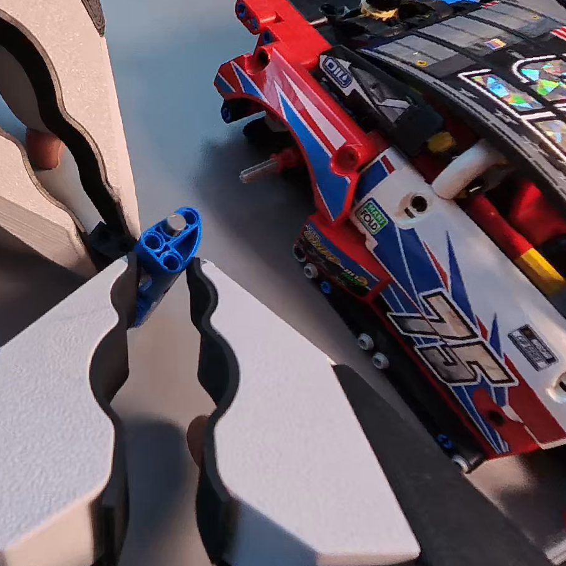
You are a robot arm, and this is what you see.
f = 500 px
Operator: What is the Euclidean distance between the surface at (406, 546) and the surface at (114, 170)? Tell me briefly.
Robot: I'd say 4.9 inches.
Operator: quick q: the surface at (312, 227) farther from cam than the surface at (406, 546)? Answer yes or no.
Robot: Yes.
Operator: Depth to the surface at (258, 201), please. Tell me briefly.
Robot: Looks like 8.2 inches.
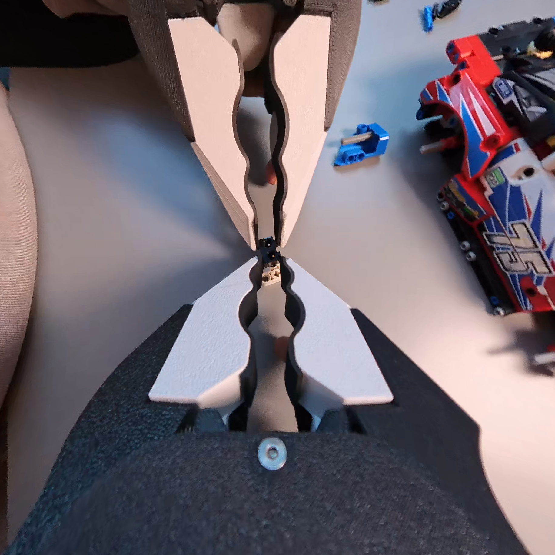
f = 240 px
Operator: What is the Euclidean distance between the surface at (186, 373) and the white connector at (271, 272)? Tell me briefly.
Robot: I'd say 3.9 inches.
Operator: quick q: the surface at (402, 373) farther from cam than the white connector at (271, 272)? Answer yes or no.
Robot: No.
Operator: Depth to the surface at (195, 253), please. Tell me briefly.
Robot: Looks like 6.7 inches.
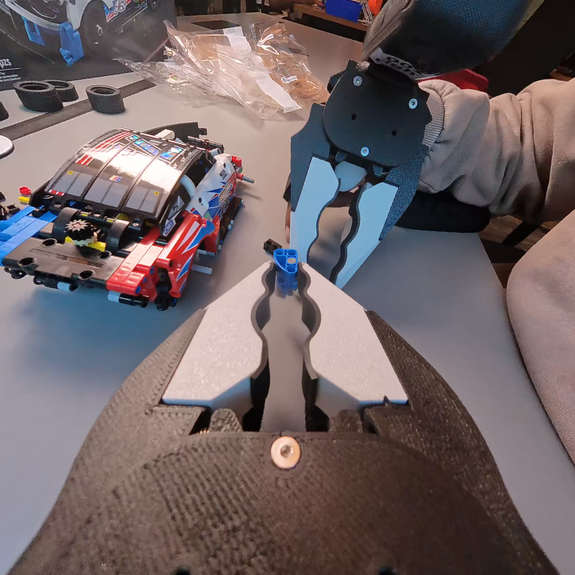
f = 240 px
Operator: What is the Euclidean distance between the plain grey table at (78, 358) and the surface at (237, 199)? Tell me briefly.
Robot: I'd say 8.1 inches.
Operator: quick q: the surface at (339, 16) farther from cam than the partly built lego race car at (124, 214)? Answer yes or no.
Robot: Yes.
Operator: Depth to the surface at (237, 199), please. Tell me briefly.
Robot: Looks like 10.8 inches.
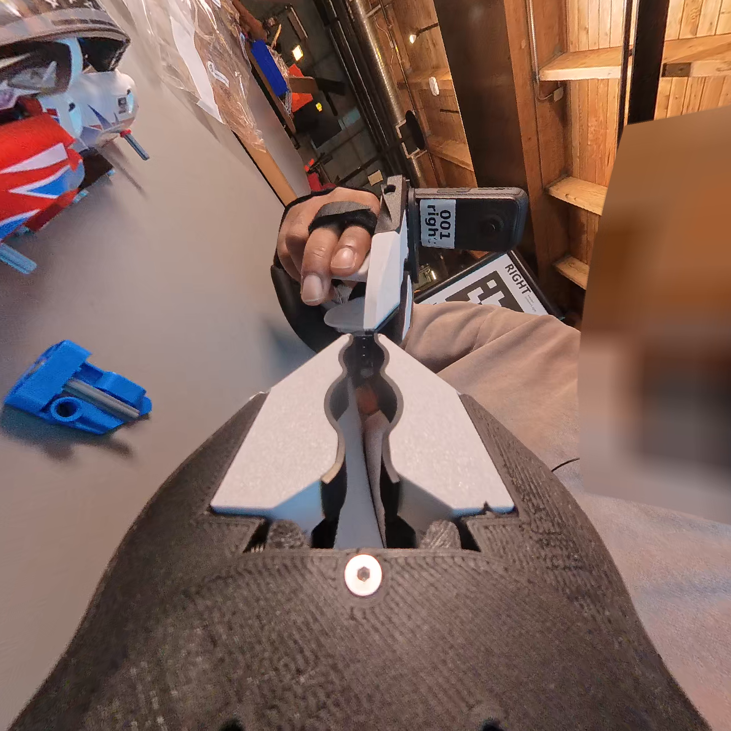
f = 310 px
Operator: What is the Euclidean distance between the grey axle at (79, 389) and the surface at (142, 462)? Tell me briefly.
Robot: I'd say 1.4 inches.
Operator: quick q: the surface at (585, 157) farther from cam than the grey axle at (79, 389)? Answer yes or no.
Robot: Yes.
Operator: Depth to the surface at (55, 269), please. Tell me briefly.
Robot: Looks like 4.8 inches.
